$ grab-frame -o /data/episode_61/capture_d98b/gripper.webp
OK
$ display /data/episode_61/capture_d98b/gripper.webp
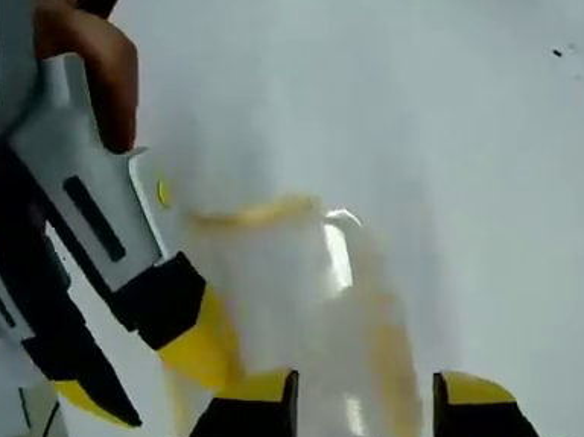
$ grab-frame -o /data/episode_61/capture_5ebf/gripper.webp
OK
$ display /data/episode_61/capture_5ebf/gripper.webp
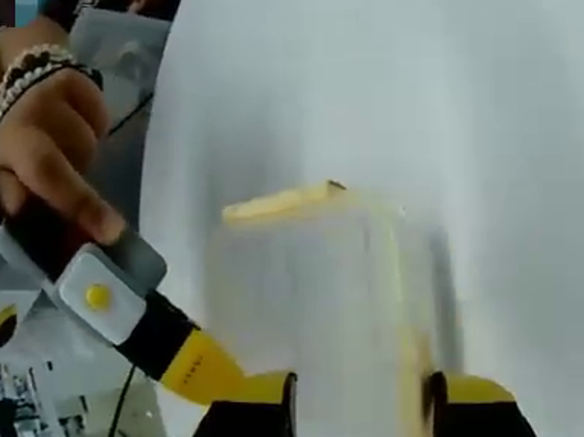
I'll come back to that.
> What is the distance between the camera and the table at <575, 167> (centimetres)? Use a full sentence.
The range from the camera to the table at <575, 167> is 11.5 centimeters.
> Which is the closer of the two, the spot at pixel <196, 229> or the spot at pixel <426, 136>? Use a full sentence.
Depth-wise, of the spot at pixel <196, 229> and the spot at pixel <426, 136>, the nearer is the spot at pixel <426, 136>.
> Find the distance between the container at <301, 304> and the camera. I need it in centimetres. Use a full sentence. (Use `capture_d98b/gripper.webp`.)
The photo places the container at <301, 304> at a depth of 20.7 centimeters.
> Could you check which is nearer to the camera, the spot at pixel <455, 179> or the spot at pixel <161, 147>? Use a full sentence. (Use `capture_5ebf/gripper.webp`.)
Of the spot at pixel <161, 147> and the spot at pixel <455, 179>, the one nearer the lens is the spot at pixel <455, 179>.
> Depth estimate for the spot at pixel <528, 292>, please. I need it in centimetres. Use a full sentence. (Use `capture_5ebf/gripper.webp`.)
The range from the camera to the spot at pixel <528, 292> is 12.5 centimeters.
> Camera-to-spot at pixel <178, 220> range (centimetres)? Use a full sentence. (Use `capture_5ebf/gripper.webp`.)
From where the picture was taken, the spot at pixel <178, 220> is about 31.0 centimeters away.
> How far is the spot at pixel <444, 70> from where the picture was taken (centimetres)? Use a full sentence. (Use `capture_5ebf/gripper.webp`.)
The range from the camera to the spot at pixel <444, 70> is 16.6 centimeters.
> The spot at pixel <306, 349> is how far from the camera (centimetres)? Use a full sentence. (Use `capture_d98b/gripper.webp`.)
The spot at pixel <306, 349> lies at roughly 19.8 centimeters from the camera.
